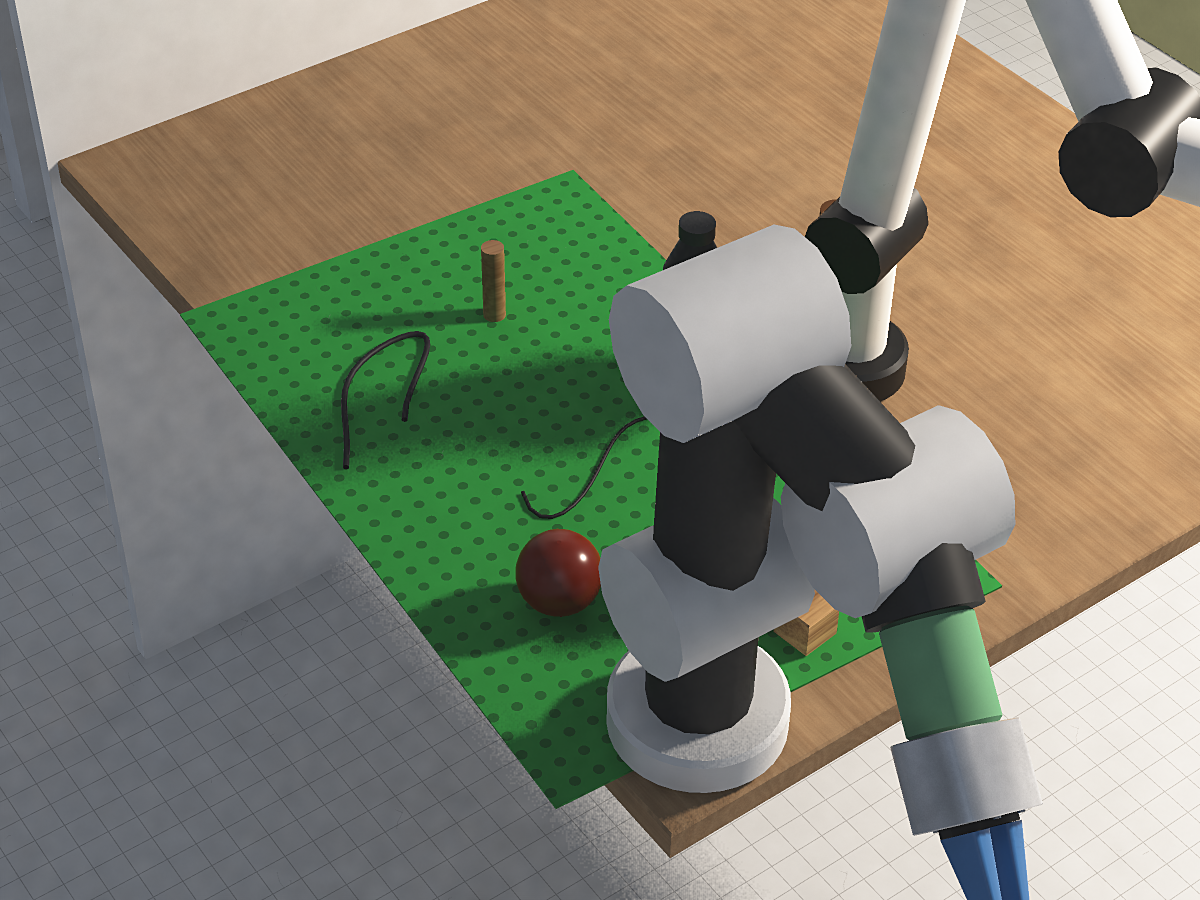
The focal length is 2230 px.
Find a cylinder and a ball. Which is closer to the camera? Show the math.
Cylinder: at (493, 280), depth ≈ 192.7 cm
Ball: at (558, 572), depth ≈ 166.2 cm
Comparison: 166.2 < 192.7
Closer: ball
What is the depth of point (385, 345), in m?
1.93
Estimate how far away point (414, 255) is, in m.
2.03
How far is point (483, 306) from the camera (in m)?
1.96
